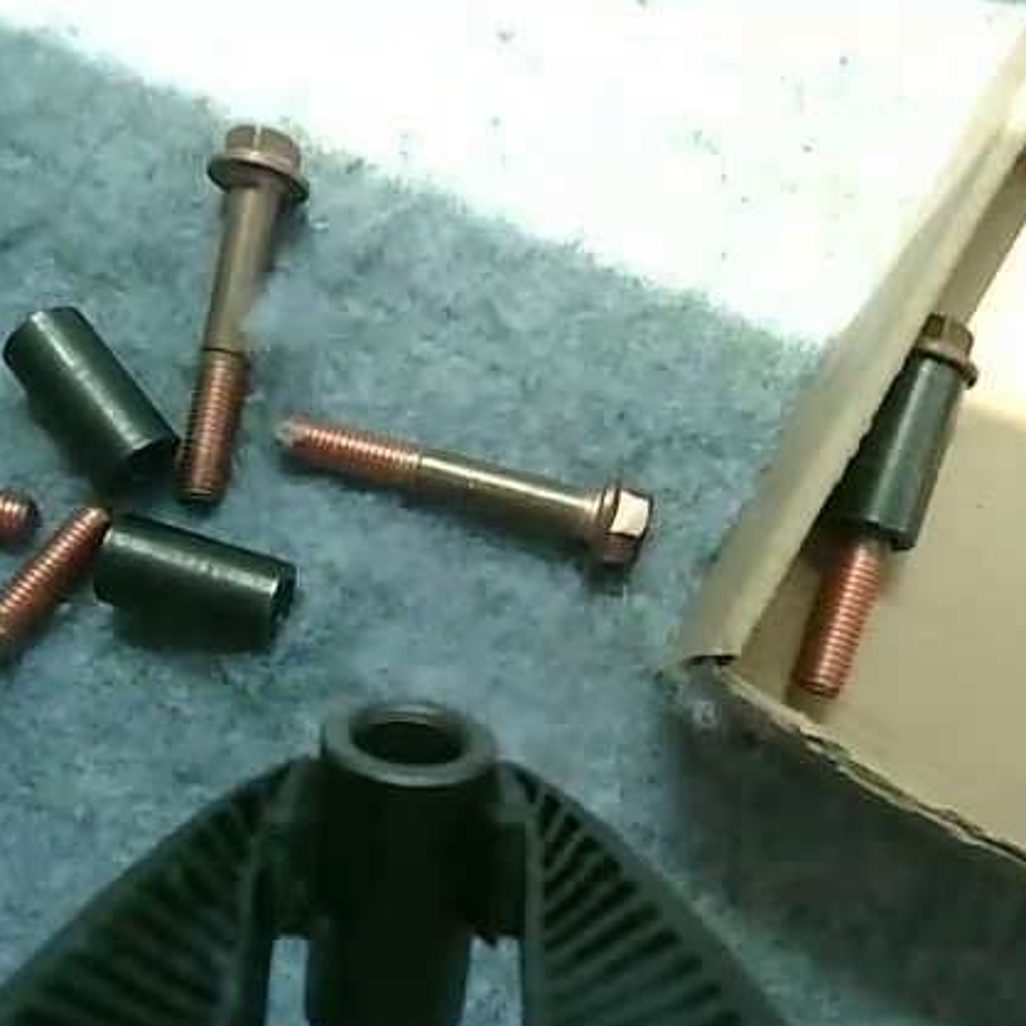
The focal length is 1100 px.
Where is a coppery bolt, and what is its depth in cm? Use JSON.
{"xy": [609, 519], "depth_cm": 20.7}
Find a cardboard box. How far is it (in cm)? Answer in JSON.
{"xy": [1024, 703], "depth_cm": 21.6}
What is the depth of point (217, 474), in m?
0.218
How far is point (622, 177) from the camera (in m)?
0.233
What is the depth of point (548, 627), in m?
0.218
